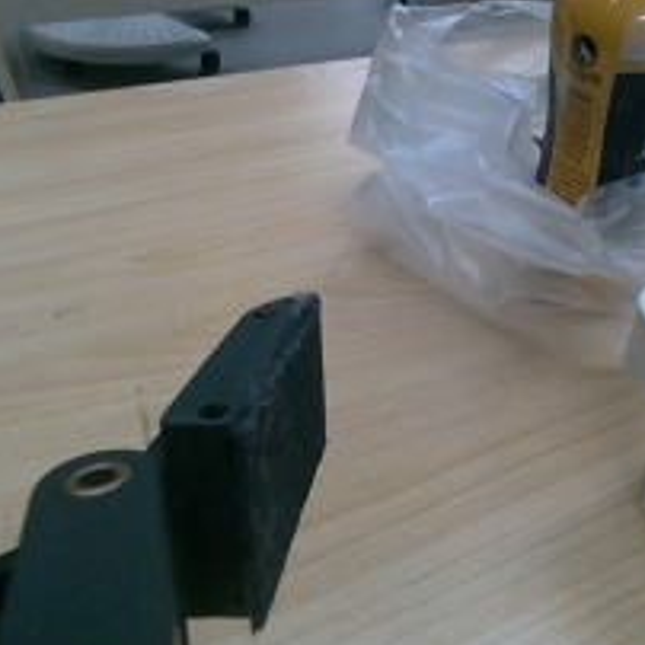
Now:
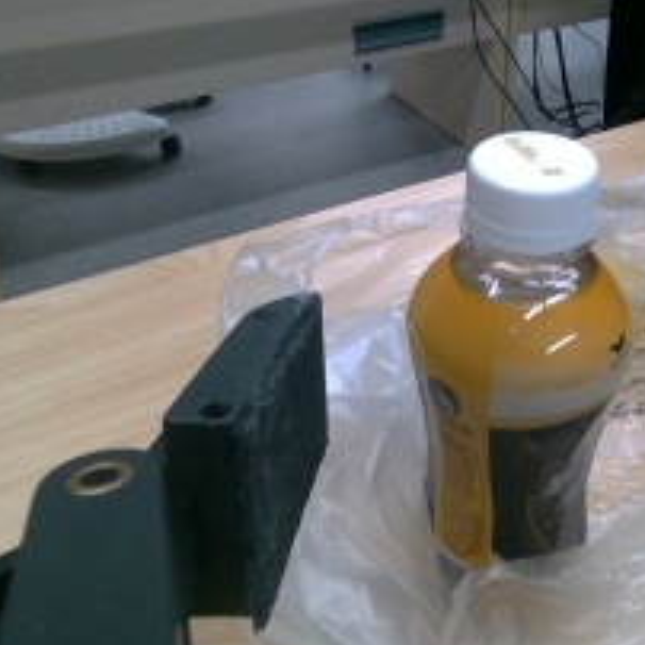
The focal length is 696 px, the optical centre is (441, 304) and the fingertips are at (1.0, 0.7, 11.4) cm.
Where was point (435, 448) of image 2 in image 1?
[558, 118]
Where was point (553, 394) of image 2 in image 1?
out of view
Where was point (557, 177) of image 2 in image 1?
out of view
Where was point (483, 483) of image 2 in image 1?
[597, 136]
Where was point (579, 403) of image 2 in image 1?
out of view
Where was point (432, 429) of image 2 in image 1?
[559, 97]
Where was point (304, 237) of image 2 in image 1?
[436, 15]
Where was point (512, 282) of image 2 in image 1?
out of view
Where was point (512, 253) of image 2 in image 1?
out of view
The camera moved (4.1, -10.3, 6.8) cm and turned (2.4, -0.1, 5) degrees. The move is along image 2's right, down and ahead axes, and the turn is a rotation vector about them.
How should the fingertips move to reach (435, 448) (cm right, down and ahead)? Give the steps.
In image 1: (558, 118)
Lens distortion: small
With the camera's turn undone = (558, 118) rotated by (-2.4, 0.1, -5) degrees = (543, 139)
Disparity in y = 139 - 448 = -309 px
Pixels from centre = 139 - 304 = -165 px
Depth = (focal length * move down - pixels from centre * move ahead) / disparity = (696 * (-10.3) - (-165) * 6.8) / (-309) = (-7168.8 - (-1122)) / (-309) = -6046.8 / (-309) = 19.6 cm
Right of the camera = (x - centre x) * depth / focal length = (435 - 441) * 19.6 / 696 = -0.2 cm
Down from the camera = (y - centre y) * depth / focal length = (448 - 304) * 19.6 / 696 = 4.1 cm
From the fingertips = (right, down, depth) - fingertips = (-0.2, 4.1, 19.6) - (1.0, 0.7, 11.4) = (-1.2, 3.4, 8.2) cm
Would closing now pinch that exact spot? no
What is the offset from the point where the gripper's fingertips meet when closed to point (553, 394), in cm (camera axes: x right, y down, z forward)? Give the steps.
In image 1: out of view, so can't triangulate
Depth by eye: about 16.2 cm
Right of the camera = (x - centre x) * depth / focal length = (553 - 441) * 16.2 / 696 = 2.6 cm
Down from the camera = (y - centre y) * depth / focal length = (394 - 304) * 16.2 / 696 = 2.1 cm
From the fingertips = (right, down, depth) - fingertips = (2.6, 2.1, 16.2) - (1.0, 0.7, 11.4) = (1.6, 1.4, 4.8) cm
Would closing now pinch that exact spot? no
